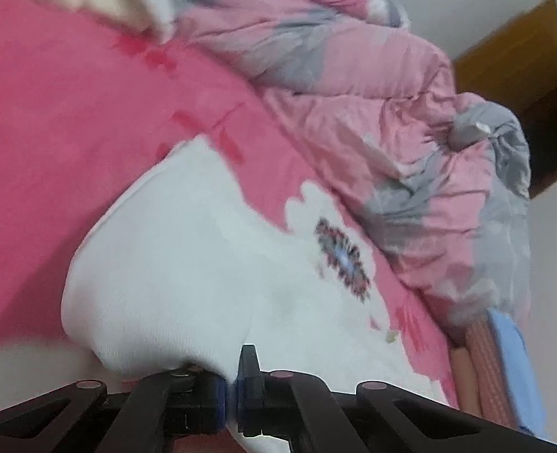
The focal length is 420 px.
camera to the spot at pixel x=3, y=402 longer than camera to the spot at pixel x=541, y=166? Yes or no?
No
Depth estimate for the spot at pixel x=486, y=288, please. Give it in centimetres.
~81.4 cm
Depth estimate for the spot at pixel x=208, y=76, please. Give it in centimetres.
~56.2 cm
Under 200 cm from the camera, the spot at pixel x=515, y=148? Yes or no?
Yes
